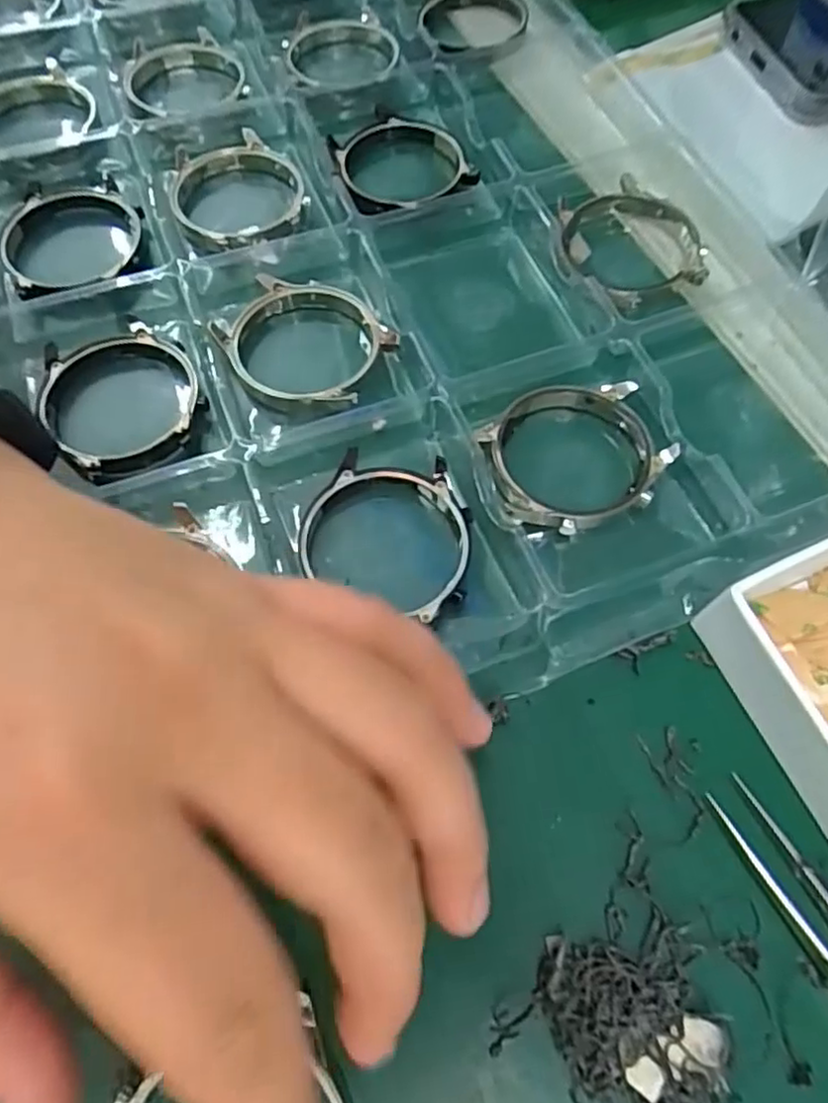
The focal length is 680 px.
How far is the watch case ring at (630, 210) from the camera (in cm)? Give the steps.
Opposite edges: (564, 276), (687, 216)
Actual span ~ 4.7 cm
Span in pixels = sqrt((687 - 564)**2 + (276 - 216)**2) = 137 px
Distance from the camera = focal length * actual span / span in pixels = 680 * 4.7 / 137 = 23.3 cm
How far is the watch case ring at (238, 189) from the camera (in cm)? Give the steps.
Opposite edges: (181, 228), (294, 165)
Actual span ~ 4.6 cm
Span in pixels = sqrt((294 - 181)**2 + (228 - 165)**2) = 129 px
Distance from the camera = focal length * actual span / span in pixels = 680 * 4.6 / 129 = 24.2 cm
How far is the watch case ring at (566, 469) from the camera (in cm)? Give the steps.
Opposite edges: (508, 521), (680, 444)
Actual span ~ 5.5 cm
Span in pixels = sqrt((680 - 508)**2 + (521 - 444)**2) = 188 px
Distance from the camera = focal length * actual span / span in pixels = 680 * 5.5 / 188 = 19.9 cm
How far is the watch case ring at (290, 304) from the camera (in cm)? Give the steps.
Opposite edges: (213, 338), (400, 338)
Actual span ~ 5.8 cm
Span in pixels = 400 - 213 = 187 px
Distance from the camera = focal length * actual span / span in pixels = 680 * 5.8 / 187 = 21.1 cm
